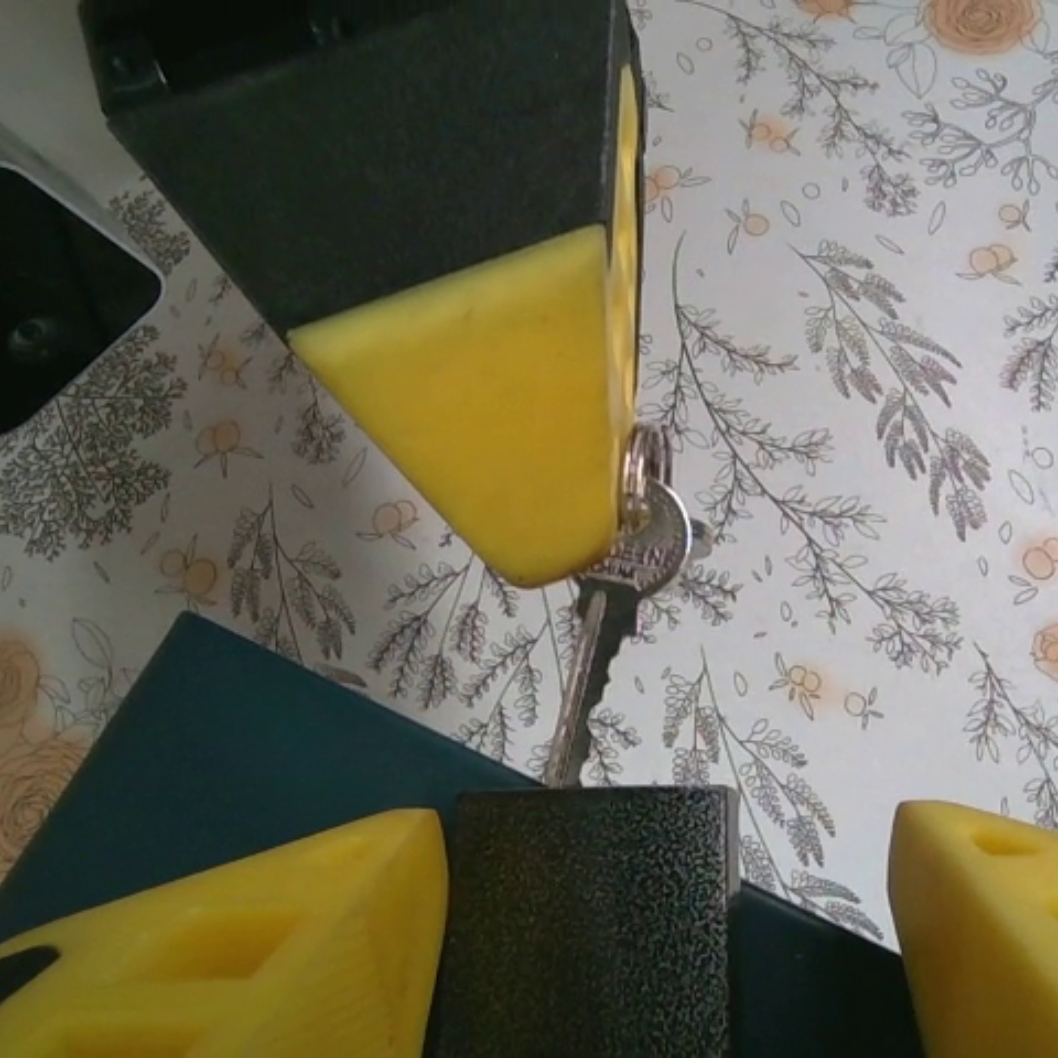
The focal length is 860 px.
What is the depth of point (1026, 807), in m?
0.213
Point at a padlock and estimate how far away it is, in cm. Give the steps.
Location: (583, 926)
Edge pixels: (448, 922), (726, 922)
Size in pixels = 726 - 448 = 278 px
Actual size ~ 2.9 cm
Depth = focal length * actual size / size in pixels = 860 * 2.9 / 278 = 9.0 cm
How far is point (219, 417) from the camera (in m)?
0.280
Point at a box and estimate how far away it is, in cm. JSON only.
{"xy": [188, 752], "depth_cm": 11.1}
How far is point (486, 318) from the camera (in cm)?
8.9
